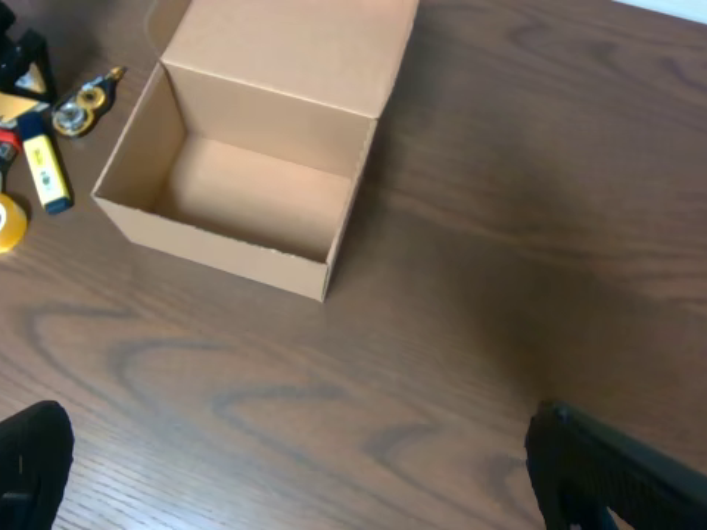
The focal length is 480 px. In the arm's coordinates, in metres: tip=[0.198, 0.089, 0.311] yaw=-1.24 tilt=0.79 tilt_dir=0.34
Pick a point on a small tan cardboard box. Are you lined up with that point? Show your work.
Small tan cardboard box: at (226, 190)
Where the gripper would land if lowered straight down: (298, 443)
Error right in the picture ≈ -0.072 m
Error up in the picture ≈ 0.233 m
Picture right, in the arm's axes = (cos(yaw), sin(yaw)) = (cos(-1.24), sin(-1.24)) = (0.325, -0.946)
Picture up, in the arm's axes = (-sin(yaw), cos(yaw)) = (0.946, 0.325)
Move = error right × picture right + error up × picture up = -0.072 × (0.325, -0.946) + 0.233 × (0.946, 0.325) = (0.197, 0.144) m
Target = tip + move = (0.198, 0.089) + (0.197, 0.144) = (0.395, 0.233) m
Length of the move = √(0.197² + 0.144²) = 0.244 m
Lined up (within 0.02 m)? 0.244 ≥ 0.02, so no
